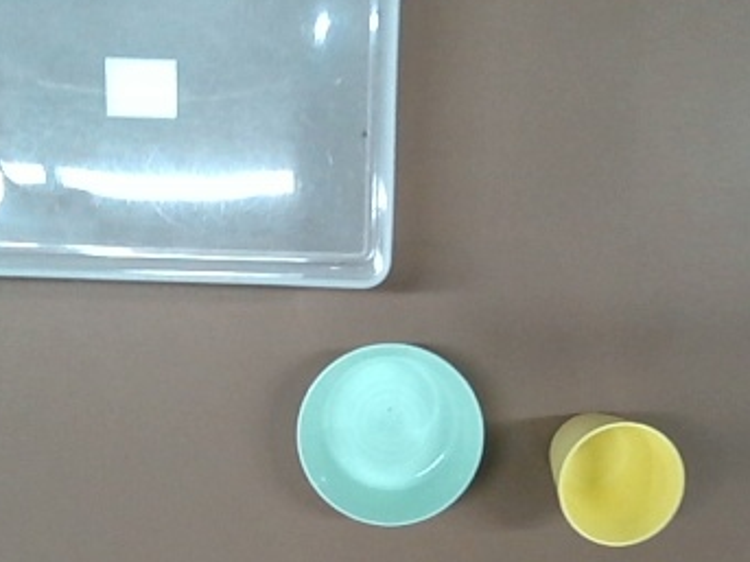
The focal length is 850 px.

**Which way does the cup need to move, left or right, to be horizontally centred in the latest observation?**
left

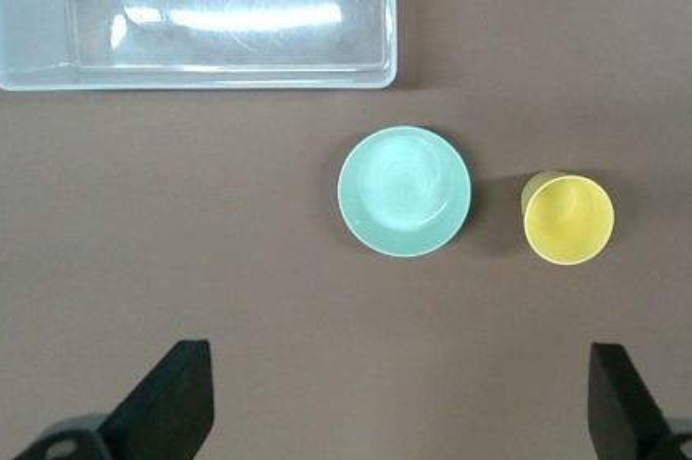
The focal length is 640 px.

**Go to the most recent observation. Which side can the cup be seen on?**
right

